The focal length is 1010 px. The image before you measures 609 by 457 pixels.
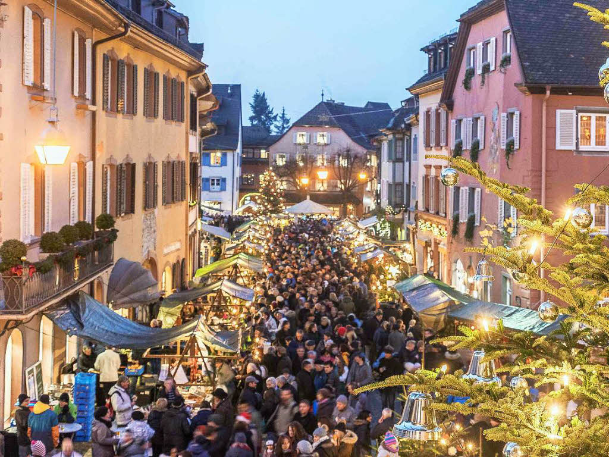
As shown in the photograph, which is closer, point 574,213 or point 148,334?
point 574,213

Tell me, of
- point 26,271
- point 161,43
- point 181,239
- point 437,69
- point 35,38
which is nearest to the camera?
point 26,271

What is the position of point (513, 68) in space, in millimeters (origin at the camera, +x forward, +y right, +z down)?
(31125, 6457, -4950)

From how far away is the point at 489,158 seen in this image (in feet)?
112

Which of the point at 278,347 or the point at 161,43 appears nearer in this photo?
the point at 278,347

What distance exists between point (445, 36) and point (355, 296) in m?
18.9

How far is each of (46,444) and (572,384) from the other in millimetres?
9382

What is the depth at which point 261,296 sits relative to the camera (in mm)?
29516

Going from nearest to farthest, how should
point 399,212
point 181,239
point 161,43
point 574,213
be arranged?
point 574,213 < point 161,43 < point 181,239 < point 399,212

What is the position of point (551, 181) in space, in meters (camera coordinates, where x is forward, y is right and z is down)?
(29.28, 7.18, -1.37)

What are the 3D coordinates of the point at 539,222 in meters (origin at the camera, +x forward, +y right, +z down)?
(6.57, 1.53, -0.04)

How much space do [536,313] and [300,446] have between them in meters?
8.51

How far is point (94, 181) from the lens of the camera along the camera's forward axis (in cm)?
2212

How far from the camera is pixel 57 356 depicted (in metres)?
19.5

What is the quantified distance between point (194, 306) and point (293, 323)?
2.94 m

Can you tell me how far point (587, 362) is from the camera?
673cm

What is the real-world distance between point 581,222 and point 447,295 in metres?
16.5

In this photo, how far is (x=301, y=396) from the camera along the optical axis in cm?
1648

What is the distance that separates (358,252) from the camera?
39.5 meters

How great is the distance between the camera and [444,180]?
26.5ft

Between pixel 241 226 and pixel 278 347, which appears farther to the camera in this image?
pixel 241 226

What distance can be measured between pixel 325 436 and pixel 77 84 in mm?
10593

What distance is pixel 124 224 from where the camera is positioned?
25141 mm
